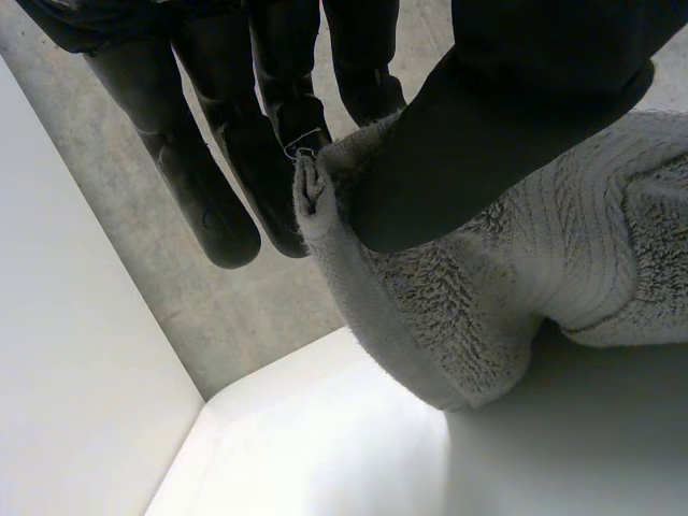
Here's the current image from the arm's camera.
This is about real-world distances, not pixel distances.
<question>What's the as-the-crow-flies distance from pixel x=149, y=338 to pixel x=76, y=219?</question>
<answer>7.2 inches</answer>
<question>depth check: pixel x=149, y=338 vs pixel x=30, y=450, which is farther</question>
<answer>pixel x=149, y=338</answer>
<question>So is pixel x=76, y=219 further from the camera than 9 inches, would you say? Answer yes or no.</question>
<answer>yes</answer>
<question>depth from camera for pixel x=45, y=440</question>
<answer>13.8 inches</answer>
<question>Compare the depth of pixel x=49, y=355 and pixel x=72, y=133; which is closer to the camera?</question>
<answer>pixel x=49, y=355</answer>
